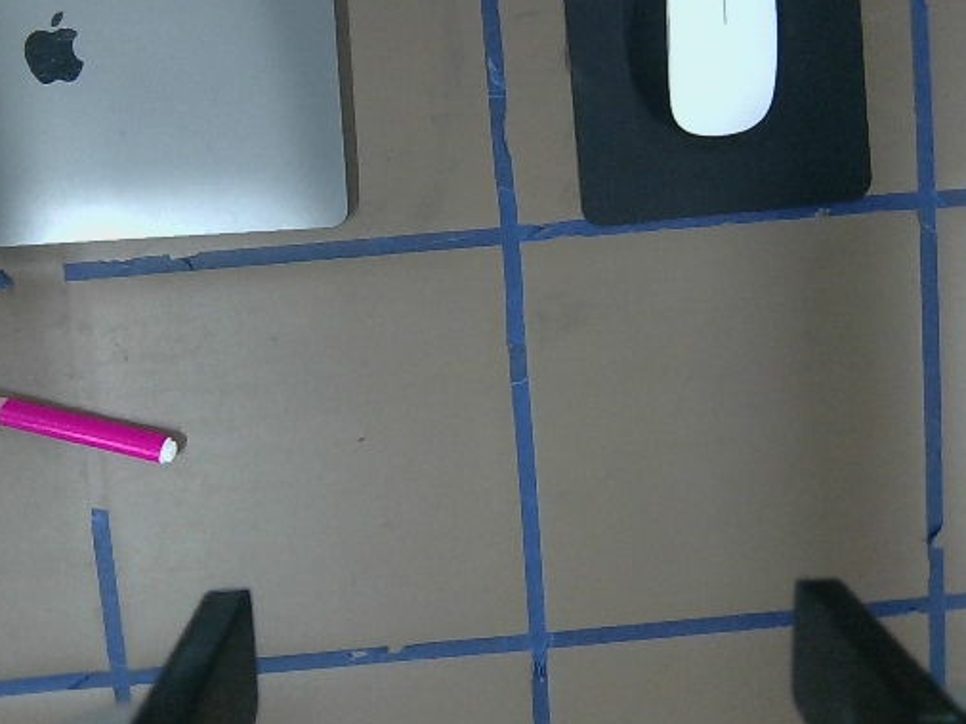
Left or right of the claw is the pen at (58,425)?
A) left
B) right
A)
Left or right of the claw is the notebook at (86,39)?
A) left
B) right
A)
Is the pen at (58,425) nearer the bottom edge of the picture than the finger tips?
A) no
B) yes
A)
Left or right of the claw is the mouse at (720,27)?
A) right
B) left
A)
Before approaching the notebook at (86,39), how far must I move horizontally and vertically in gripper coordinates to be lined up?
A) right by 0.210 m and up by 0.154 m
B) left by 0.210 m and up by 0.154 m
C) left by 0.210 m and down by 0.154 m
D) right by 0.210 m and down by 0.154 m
B)
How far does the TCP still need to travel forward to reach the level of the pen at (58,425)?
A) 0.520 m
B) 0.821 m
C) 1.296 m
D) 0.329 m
D)
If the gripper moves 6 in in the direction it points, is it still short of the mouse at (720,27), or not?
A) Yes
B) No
A)
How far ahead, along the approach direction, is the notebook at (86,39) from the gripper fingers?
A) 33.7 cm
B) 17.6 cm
A)
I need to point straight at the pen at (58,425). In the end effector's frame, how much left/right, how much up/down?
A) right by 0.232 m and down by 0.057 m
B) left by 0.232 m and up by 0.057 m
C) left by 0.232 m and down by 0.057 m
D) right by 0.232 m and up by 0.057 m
C)
